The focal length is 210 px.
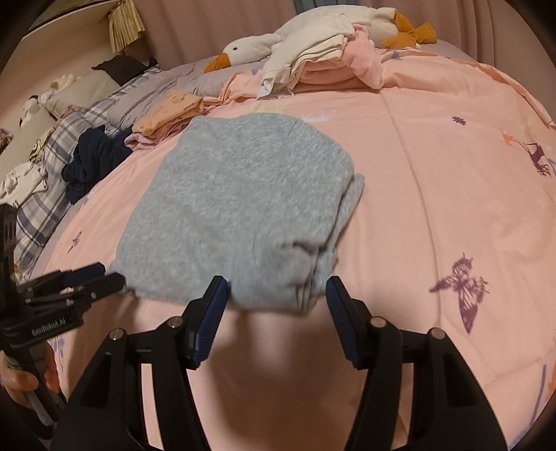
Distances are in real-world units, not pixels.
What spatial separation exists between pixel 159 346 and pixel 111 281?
138mm

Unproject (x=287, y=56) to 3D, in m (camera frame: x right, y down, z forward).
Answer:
(0.019, -0.355, 0.338)

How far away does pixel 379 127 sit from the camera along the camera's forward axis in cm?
25.4

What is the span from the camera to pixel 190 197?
0.187 m

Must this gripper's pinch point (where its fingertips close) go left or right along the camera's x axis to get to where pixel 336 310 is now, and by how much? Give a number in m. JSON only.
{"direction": "right", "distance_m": 0.027}

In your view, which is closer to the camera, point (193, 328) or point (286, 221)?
point (193, 328)

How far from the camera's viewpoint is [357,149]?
236 mm

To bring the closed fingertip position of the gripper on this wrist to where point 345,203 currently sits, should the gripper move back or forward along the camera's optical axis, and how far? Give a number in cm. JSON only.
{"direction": "forward", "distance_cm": 3.7}

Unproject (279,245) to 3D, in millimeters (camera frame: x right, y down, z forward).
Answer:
(0, 10, 112)

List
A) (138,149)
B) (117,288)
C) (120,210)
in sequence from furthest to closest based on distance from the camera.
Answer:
(138,149)
(120,210)
(117,288)

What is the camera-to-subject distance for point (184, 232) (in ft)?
0.533

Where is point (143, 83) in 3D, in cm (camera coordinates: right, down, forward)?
(-62.0, -65.9, 65.9)

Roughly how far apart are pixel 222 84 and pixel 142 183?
0.365 metres

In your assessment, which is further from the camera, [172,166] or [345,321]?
[172,166]

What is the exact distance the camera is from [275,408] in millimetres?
95

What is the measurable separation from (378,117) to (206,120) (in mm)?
253

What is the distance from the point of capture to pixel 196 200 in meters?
0.183

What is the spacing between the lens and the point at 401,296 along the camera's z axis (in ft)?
0.400

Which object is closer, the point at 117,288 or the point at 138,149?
the point at 117,288

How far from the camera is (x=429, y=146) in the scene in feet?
0.670

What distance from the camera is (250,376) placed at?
11.2cm

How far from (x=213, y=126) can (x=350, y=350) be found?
254 millimetres

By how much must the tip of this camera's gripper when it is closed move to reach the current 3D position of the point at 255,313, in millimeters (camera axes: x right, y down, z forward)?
(-18, 25, 12)

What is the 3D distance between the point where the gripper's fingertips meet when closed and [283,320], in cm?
2.8

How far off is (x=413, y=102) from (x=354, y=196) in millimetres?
287

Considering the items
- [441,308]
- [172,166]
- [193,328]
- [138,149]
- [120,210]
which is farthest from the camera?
[138,149]

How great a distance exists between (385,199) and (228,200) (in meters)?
0.140
